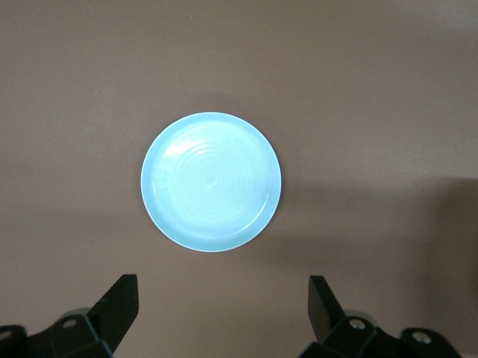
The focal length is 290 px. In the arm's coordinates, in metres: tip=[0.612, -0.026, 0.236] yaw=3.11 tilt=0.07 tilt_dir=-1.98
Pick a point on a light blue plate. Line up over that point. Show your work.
Light blue plate: at (211, 171)
Where the gripper would land: (230, 222)
Gap right in the picture ≈ -0.023 m
Gap up in the picture ≈ 0.072 m
Picture right, in the arm's axes = (cos(yaw), sin(yaw)) = (cos(3.11), sin(3.11)) = (-1.000, 0.032)
Picture up, in the arm's axes = (-sin(yaw), cos(yaw)) = (-0.032, -1.000)
Move = gap right × picture right + gap up × picture up = -0.023 × (-1.000, 0.032) + 0.072 × (-0.032, -1.000) = (0.021, -0.073) m
Target = tip + move = (0.612, -0.026) + (0.021, -0.073) = (0.633, -0.099) m
Length of the move = √(0.021² + (-0.073)²) = 0.076 m
Already lined up (within 0.02 m)? 0.076 ≥ 0.02, so no
